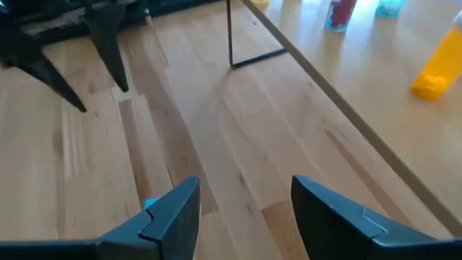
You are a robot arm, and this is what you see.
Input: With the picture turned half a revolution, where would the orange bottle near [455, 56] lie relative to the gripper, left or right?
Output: left
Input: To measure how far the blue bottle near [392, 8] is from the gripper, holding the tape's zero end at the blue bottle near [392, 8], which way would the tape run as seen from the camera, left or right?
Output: left
